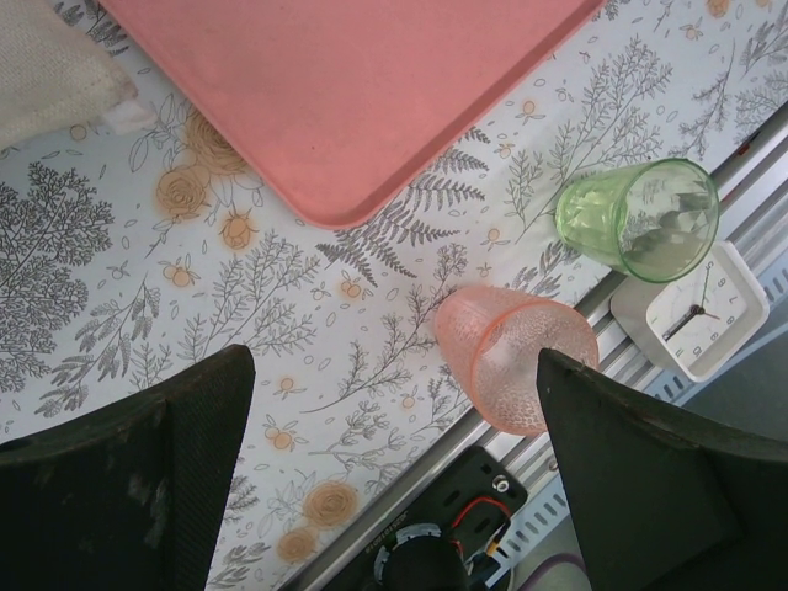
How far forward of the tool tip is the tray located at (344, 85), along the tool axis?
It's 8.1 inches.
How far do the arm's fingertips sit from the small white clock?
The fingertips are 12.4 inches from the small white clock.
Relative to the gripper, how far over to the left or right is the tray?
Something like 1.2 inches to the left.
